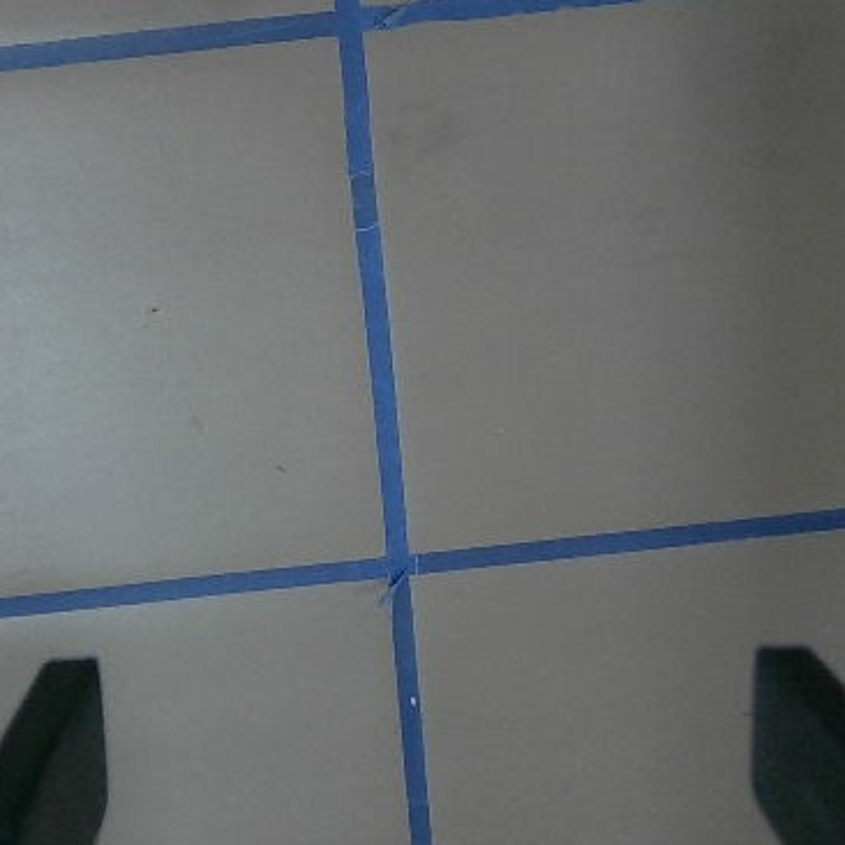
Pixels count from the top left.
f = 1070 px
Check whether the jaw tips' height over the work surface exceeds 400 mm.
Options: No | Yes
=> No
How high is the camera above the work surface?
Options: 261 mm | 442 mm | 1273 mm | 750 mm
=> 442 mm
